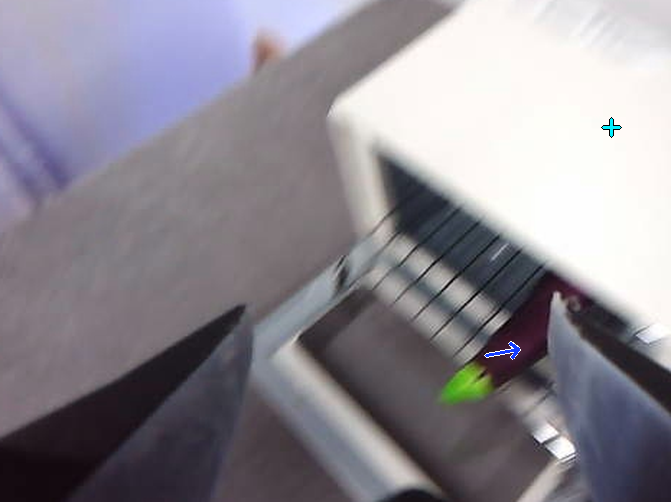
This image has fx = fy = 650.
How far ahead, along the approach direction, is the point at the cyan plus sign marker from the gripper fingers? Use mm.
About 314 millimetres.
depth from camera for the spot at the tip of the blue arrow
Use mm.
I'd say 460 millimetres.
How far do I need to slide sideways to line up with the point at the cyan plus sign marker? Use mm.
Something like 140 millimetres right.
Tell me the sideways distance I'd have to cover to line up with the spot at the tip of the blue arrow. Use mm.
80 millimetres right, approximately.
